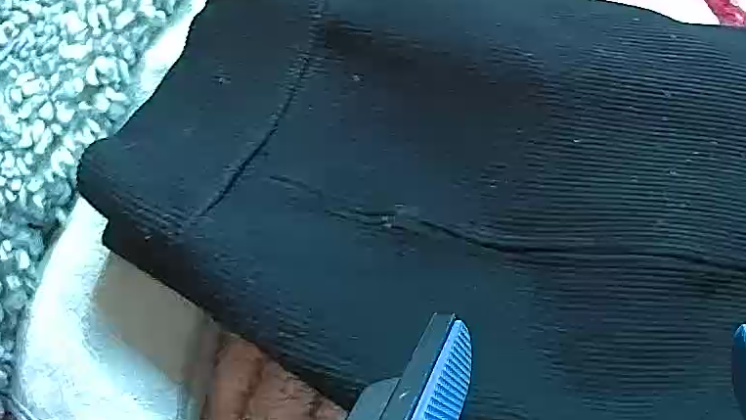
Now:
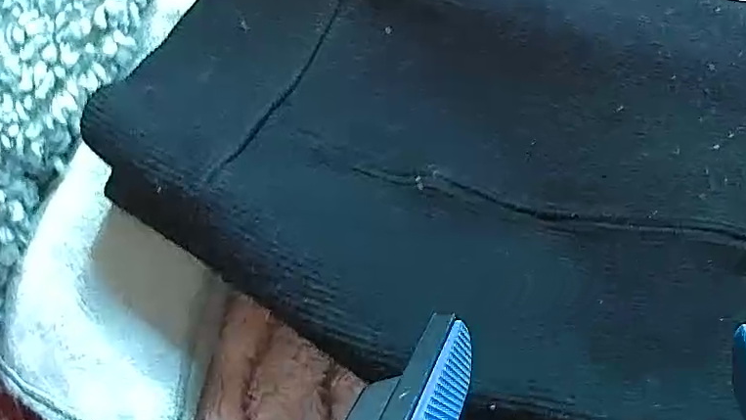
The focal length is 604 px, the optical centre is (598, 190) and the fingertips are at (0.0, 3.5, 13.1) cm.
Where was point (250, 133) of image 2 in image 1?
[228, 182]
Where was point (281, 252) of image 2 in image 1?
[259, 291]
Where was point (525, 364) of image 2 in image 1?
[495, 389]
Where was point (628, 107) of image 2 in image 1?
[587, 138]
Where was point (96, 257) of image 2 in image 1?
[97, 302]
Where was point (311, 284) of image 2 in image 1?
[288, 320]
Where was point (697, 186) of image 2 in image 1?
[655, 212]
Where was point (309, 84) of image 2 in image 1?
[284, 133]
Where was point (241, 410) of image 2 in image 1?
out of view
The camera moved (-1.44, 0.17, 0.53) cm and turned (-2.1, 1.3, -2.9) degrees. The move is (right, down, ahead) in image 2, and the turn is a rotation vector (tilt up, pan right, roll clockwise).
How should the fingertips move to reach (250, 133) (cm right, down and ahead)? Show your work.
Same point in image 1: (228, 182)
Lens distortion: too large to triangulate
Depth by eye ≈ 12.8 cm
Right of the camera ≈ -8.4 cm
Down from the camera ≈ -1.4 cm
From the fingertips = (right, down, depth) - fingertips = (-8.4, -1.4, 12.8) - (0.0, 3.5, 13.1) = (-8.4, -4.9, -0.3) cm
Between the fingers? no
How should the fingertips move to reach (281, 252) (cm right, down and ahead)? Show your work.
Same point in image 1: (259, 291)
Lens distortion: too large to triangulate
Depth by eye ≈ 11.8 cm
Right of the camera ≈ -6.9 cm
Down from the camera ≈ 1.3 cm
From the fingertips = (right, down, depth) - fingertips = (-6.9, 1.3, 11.8) - (0.0, 3.5, 13.1) = (-6.9, -2.2, -1.3) cm
Between the fingers? no
